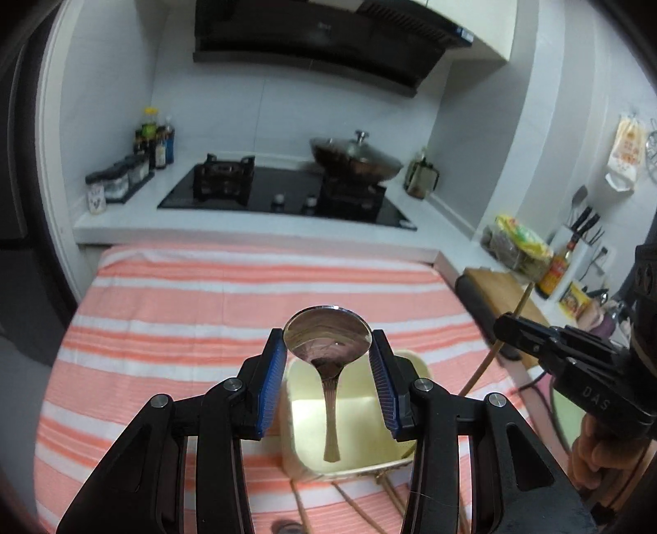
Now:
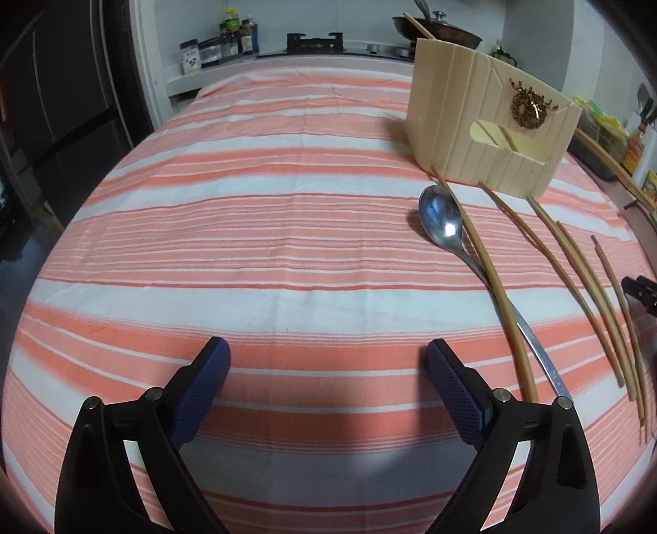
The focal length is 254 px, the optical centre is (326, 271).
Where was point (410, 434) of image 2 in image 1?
out of view
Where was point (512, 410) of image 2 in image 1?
on the gripper
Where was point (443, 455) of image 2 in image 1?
out of view
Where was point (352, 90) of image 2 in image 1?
[240, 304]
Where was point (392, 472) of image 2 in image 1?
out of view
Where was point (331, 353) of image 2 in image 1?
out of view
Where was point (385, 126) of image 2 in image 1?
hidden
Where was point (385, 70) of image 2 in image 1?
[283, 245]
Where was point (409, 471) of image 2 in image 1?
out of view
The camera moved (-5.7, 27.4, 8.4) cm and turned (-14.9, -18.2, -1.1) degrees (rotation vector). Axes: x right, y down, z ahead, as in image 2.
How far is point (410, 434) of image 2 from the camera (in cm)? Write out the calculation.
In image 1: out of view, so can't triangulate
Depth ≈ 8.8 cm
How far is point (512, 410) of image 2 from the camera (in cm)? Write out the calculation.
In image 1: it moves with the camera, so can't triangulate
Depth ≈ 5.5 cm
